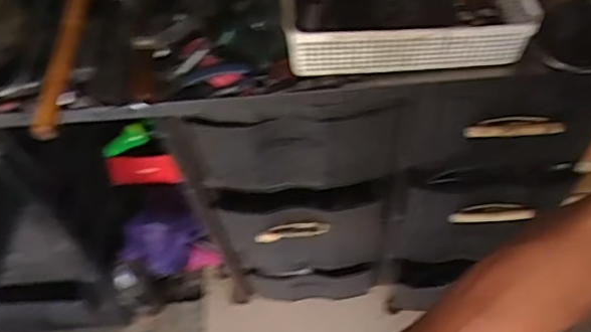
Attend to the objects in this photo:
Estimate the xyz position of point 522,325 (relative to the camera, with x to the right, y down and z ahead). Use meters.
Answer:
(0.180, 0.126, 0.447)

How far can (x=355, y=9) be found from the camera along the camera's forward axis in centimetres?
82.9

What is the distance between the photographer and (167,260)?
4.554 ft

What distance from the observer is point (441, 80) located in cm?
74.9

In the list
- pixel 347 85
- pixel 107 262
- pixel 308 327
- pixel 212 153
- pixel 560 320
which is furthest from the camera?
pixel 308 327

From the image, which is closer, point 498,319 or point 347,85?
point 498,319

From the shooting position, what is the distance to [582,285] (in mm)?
428

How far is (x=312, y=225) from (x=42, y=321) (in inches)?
30.09

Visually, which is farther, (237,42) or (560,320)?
(237,42)

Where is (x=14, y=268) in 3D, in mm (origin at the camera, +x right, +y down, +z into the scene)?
(-585, 212, 1219)

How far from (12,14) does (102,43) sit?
11.5cm

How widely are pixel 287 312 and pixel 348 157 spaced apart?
670 mm

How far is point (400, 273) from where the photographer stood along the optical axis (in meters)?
1.342

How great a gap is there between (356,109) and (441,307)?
1.265 feet

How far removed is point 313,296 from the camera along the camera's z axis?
144.6 centimetres

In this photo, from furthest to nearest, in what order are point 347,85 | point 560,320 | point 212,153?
point 212,153
point 347,85
point 560,320

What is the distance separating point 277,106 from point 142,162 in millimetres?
667

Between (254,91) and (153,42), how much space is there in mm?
144

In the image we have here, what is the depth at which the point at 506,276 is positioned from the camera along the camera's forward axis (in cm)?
44.0

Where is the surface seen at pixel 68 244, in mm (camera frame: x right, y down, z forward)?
(-434, 150, 1116)

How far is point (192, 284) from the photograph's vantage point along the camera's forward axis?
1.574 metres

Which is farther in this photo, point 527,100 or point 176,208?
point 176,208

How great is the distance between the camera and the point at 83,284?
125.5 centimetres
